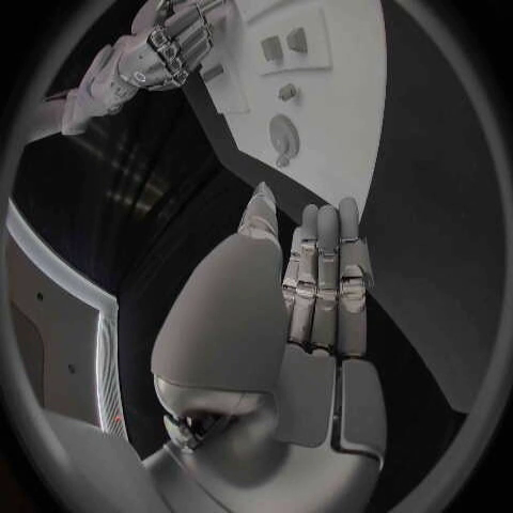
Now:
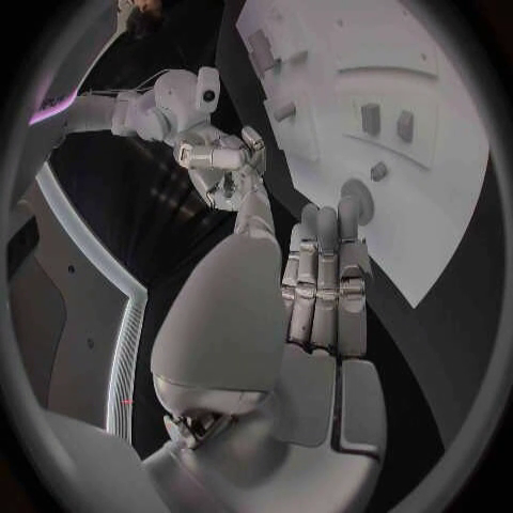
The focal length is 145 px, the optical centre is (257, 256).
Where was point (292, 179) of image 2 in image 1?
[235, 140]
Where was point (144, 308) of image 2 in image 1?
[117, 317]
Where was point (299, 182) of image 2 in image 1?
[240, 141]
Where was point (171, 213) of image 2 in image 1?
[127, 212]
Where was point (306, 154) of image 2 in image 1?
[237, 108]
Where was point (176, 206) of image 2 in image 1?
[132, 204]
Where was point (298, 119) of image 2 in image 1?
[226, 77]
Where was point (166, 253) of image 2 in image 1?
[129, 255]
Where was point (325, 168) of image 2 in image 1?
[255, 116]
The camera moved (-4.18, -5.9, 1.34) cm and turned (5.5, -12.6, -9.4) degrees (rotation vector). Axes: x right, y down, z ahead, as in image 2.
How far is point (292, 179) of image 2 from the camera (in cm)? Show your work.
In image 1: (235, 140)
Lens distortion: too large to triangulate
Depth ≈ 40.8 cm
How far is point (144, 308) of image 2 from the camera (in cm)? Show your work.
In image 1: (117, 317)
Lens distortion: too large to triangulate
Depth ≈ 148.0 cm
